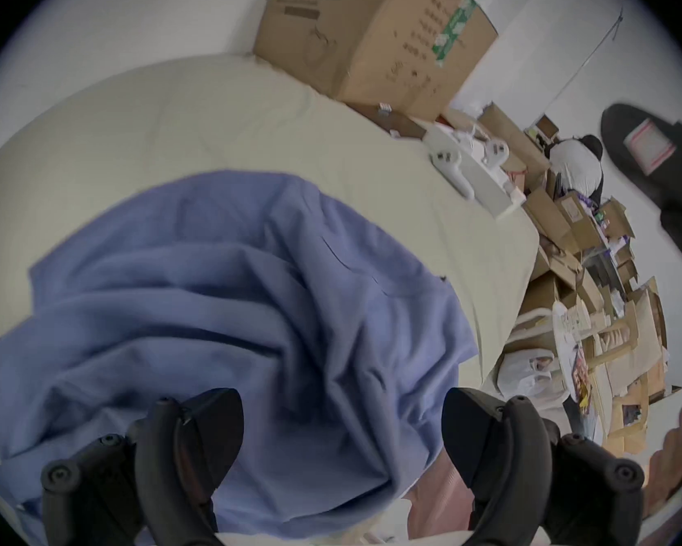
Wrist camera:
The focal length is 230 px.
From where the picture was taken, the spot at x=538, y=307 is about 69.8 cm away.
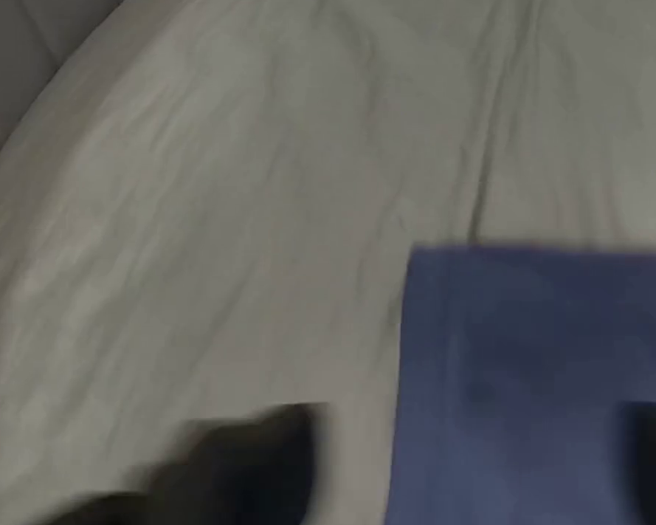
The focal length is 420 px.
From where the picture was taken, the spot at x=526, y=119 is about 21.0 cm away.
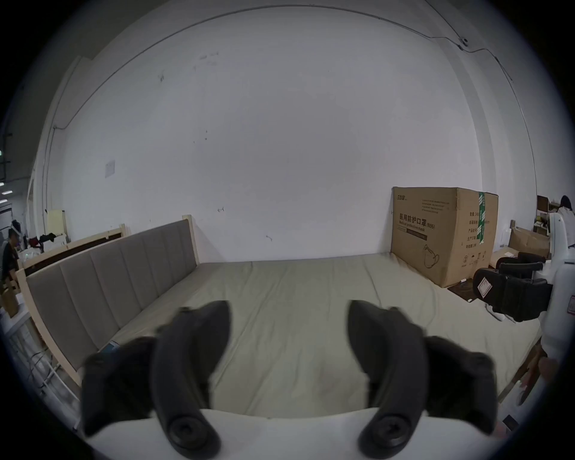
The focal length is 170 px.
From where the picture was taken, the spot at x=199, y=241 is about 118.0 cm away.
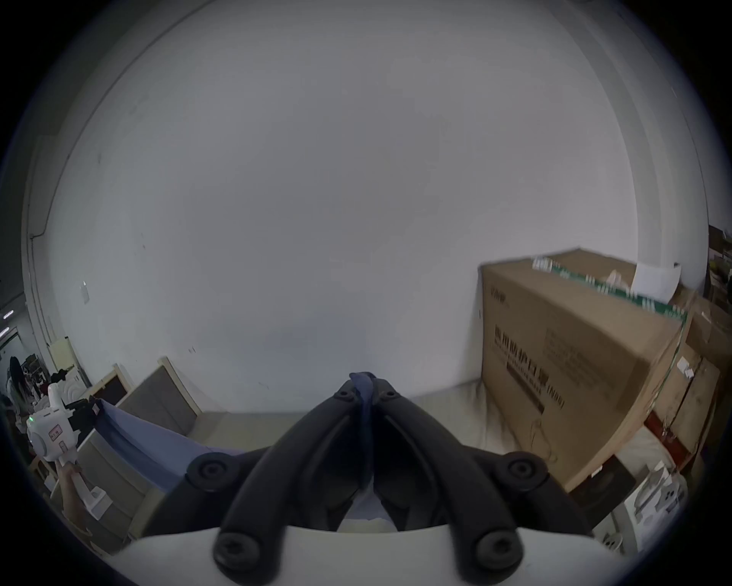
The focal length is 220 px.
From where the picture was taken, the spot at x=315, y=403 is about 83.6 cm away.
